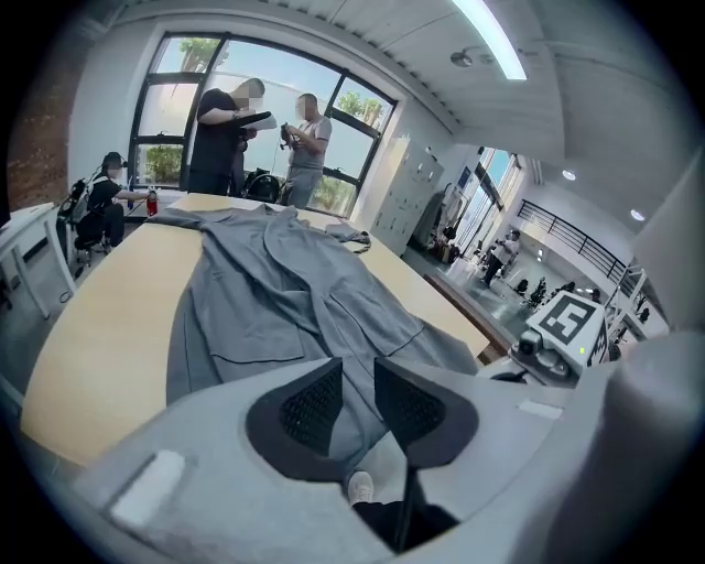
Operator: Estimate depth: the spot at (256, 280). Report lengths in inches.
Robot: Estimated at 10.6 in.
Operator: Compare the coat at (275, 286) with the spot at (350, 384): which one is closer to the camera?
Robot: The spot at (350, 384) is the nearer one.
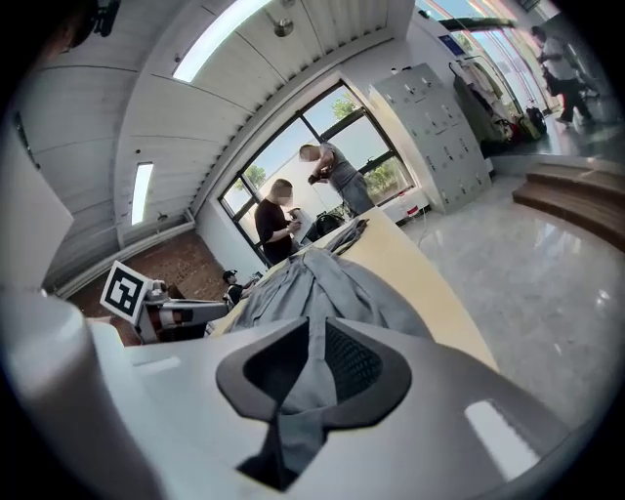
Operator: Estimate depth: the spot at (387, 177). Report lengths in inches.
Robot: Estimated at 86.9 in.
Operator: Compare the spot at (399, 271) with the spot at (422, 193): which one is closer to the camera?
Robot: The spot at (399, 271) is the nearer one.
